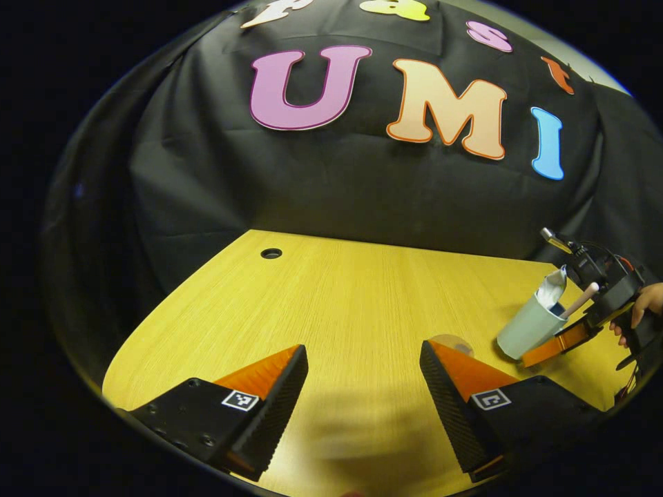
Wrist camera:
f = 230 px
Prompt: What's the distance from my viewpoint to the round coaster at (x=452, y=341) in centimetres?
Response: 29.8 cm

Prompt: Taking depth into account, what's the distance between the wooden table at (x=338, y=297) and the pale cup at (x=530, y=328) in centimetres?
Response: 33.7 cm

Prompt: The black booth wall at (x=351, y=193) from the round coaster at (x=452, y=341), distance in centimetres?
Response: 46.7 cm

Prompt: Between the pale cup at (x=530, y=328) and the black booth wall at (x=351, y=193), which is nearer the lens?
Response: the pale cup

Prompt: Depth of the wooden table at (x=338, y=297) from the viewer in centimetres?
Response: 40.7 cm

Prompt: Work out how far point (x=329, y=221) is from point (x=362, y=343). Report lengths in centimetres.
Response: 41.7 cm

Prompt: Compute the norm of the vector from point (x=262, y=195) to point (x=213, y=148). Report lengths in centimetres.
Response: 23.1 cm

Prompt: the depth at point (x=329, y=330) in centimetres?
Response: 32.5 cm

